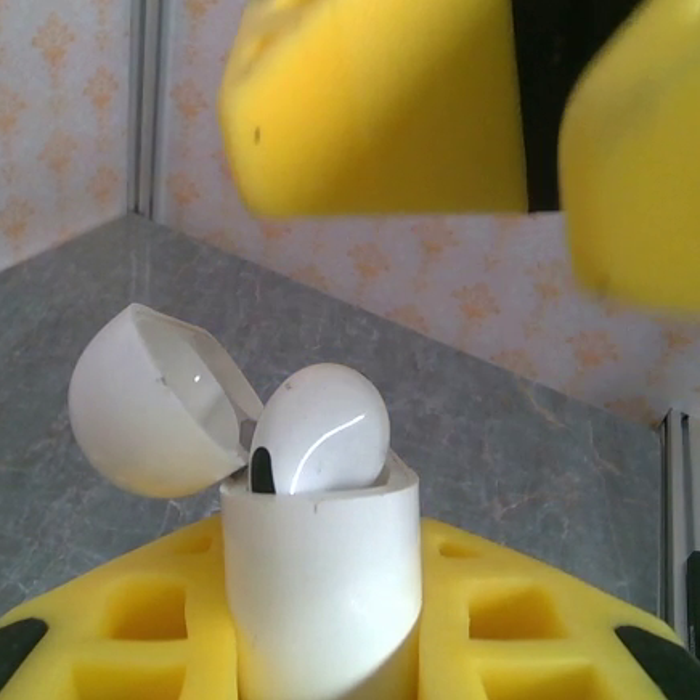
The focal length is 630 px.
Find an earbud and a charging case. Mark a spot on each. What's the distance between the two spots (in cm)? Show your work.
Earbud: at (325, 421), depth ≈ 6.6 cm
Charging case: at (321, 575), depth ≈ 5.7 cm
Difference in the image plane ≈ 1.3 cm
Depth difference = 6.6 − 5.7 = 0.9 cm
Straight-line distance = √(difference in the image plane² + depth difference²) = √(1.3² + 0.9²) = 1.6 cm
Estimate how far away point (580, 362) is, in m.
0.726
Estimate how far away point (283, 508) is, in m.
0.058
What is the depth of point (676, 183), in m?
0.039
